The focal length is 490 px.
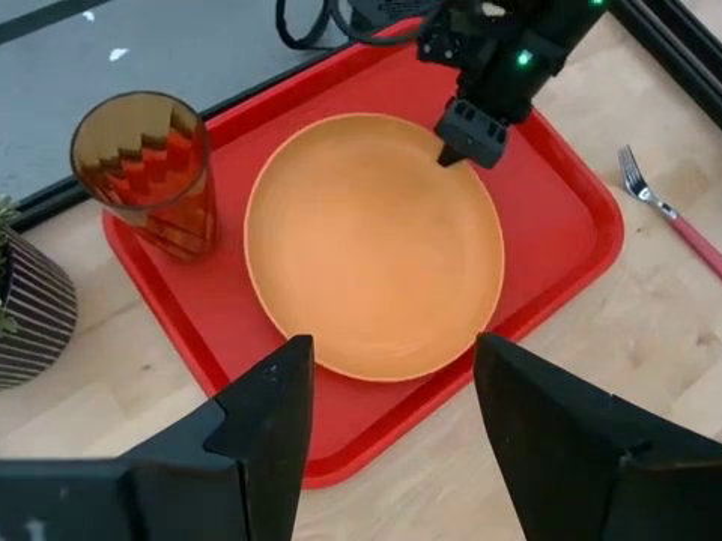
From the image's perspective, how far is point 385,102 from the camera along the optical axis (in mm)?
543

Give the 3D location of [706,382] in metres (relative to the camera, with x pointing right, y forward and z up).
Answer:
(0.355, 0.502, -0.116)

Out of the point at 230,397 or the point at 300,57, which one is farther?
the point at 300,57

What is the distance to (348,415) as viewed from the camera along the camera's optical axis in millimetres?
436

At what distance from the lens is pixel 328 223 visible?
1.578ft

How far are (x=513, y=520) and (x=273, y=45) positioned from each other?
57.91 inches

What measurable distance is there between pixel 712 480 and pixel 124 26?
5.800ft

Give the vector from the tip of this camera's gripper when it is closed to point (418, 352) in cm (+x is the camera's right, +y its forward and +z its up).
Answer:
(4.5, 33.6, -5.5)

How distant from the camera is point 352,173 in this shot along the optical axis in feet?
1.62

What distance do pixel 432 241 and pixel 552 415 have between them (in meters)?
0.42

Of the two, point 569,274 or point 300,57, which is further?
point 300,57

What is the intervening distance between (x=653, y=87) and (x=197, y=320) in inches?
23.89

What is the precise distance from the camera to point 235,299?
17.87 inches

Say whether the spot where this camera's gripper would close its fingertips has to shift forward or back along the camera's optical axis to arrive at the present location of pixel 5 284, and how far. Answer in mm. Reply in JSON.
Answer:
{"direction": "forward", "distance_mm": 208}

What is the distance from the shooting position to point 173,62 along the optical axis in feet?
4.73

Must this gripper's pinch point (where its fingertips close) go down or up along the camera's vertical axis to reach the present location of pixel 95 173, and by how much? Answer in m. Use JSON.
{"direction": "up", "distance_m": 0.088}

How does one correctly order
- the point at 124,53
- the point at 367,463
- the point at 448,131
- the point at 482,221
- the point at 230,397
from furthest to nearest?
the point at 124,53, the point at 482,221, the point at 367,463, the point at 448,131, the point at 230,397

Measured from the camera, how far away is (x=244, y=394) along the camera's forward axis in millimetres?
74

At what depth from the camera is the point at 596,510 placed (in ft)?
0.21

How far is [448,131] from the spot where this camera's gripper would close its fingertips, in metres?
0.30

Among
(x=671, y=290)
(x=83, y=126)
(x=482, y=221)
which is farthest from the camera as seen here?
(x=671, y=290)

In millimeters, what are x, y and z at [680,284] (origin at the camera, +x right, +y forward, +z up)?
(348, 533, -16)

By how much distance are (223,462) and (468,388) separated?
43.4 cm

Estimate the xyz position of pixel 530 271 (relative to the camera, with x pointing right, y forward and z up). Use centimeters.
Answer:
(17.5, 50.6, -0.1)

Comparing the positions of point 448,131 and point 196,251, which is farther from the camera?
point 196,251

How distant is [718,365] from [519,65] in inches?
15.12

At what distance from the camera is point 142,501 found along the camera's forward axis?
0.04 m
